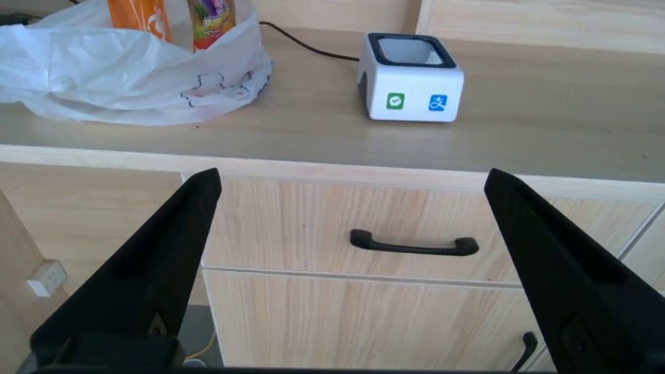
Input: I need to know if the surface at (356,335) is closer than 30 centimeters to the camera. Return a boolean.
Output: False
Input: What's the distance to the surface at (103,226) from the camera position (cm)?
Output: About 100.5 centimeters
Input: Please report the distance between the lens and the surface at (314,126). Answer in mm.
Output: About 364 millimeters
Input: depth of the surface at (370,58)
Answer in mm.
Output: About 382 millimeters
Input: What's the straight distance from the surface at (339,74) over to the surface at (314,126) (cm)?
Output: About 17.0 centimeters
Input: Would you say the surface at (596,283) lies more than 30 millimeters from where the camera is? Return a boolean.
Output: True
